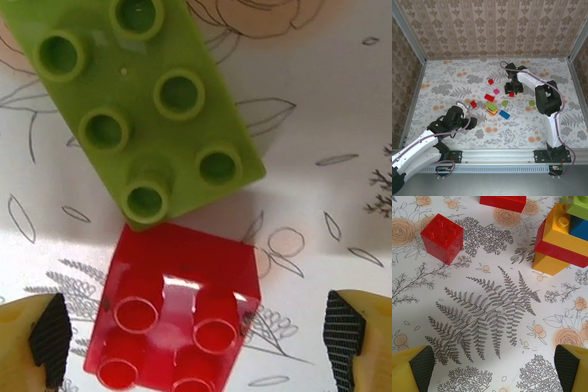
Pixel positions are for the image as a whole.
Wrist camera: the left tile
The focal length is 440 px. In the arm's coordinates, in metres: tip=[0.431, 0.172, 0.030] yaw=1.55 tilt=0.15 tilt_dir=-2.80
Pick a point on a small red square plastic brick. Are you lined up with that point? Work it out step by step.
Small red square plastic brick: at (172, 326)
Spot straight below the gripper: (198, 312)
Offset right in the image ≈ -0.005 m
Offset up in the image ≈ -0.002 m
Image right, in the arm's axes = (cos(yaw), sin(yaw)) = (cos(1.55), sin(1.55)) = (0.021, 1.000)
Image up, in the arm's axes = (-sin(yaw), cos(yaw)) = (-1.000, 0.021)
Move = offset right × image right + offset up × image up = -0.005 × (0.021, 1.000) + (-0.002) × (-1.000, 0.021) = (0.002, -0.005) m
New position = tip + move = (0.431, 0.172) + (0.002, -0.005) = (0.433, 0.167) m
Distance to move = √(0.002² + (-0.005)²) = 0.005 m
Lined up (within 0.02 m)? 0.005 < 0.02, so yes
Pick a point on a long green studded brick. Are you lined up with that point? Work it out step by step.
Long green studded brick: at (116, 63)
Spot straight below the gripper: (198, 312)
Offset right in the image ≈ -0.015 m
Offset up in the image ≈ 0.053 m
Image right, in the arm's axes = (cos(yaw), sin(yaw)) = (cos(1.55), sin(1.55)) = (0.021, 1.000)
Image up, in the arm's axes = (-sin(yaw), cos(yaw)) = (-1.000, 0.021)
Move = offset right × image right + offset up × image up = -0.015 × (0.021, 1.000) + 0.053 × (-1.000, 0.021) = (-0.053, -0.014) m
New position = tip + move = (0.431, 0.172) + (-0.053, -0.014) = (0.378, 0.158) m
Distance to move = √((-0.053)² + (-0.014)²) = 0.055 m
Lined up (within 0.02 m)? 0.055 ≥ 0.02, so no
